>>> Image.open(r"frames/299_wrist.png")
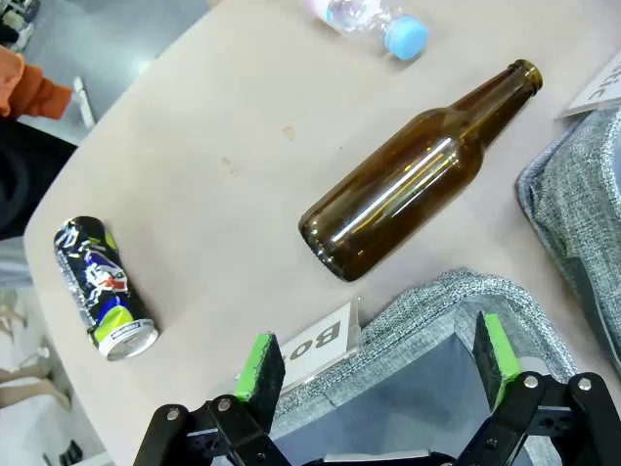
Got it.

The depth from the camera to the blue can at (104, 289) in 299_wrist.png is 26cm.
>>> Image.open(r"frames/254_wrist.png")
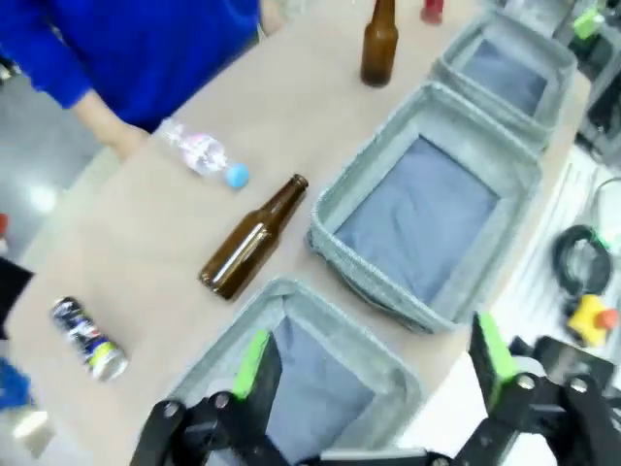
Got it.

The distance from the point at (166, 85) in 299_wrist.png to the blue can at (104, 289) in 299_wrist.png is 21cm.
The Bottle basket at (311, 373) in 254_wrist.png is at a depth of 42cm.
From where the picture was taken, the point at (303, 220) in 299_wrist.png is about 21cm away.
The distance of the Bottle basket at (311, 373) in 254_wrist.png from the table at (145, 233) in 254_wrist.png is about 31cm.
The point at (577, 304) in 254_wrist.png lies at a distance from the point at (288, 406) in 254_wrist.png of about 58cm.
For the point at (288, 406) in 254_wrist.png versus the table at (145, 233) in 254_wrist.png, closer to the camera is the point at (288, 406) in 254_wrist.png.
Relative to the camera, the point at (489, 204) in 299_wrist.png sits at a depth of 23cm.
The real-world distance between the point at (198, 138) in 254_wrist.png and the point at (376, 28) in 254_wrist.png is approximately 32cm.
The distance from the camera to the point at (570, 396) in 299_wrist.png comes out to 7cm.
